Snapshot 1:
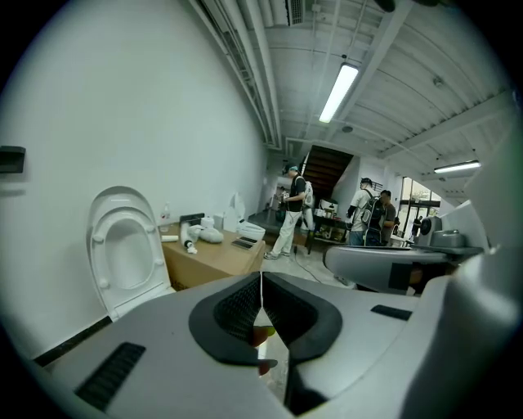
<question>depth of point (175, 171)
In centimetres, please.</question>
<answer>Point (175, 171) is at a depth of 88 cm.</answer>
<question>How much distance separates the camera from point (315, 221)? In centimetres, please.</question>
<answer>Point (315, 221) is at a depth of 289 cm.</answer>
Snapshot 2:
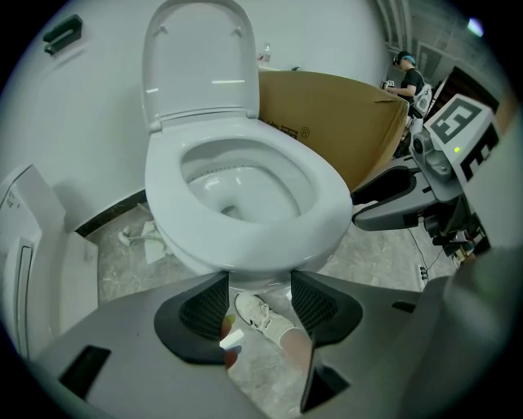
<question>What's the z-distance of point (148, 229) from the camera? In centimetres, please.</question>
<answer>From the look of it, point (148, 229) is 51 cm from the camera.</answer>
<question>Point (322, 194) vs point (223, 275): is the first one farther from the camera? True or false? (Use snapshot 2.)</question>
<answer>true</answer>
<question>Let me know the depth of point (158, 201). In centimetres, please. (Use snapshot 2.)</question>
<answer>The estimated depth of point (158, 201) from the camera is 11 cm.</answer>
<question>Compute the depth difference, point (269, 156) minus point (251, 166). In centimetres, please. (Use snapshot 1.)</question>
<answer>Subtracting the depth of point (251, 166) from that of point (269, 156) gives 148 cm.</answer>
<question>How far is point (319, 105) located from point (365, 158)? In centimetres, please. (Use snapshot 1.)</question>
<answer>The 3D distance between point (319, 105) and point (365, 158) comes to 217 cm.</answer>
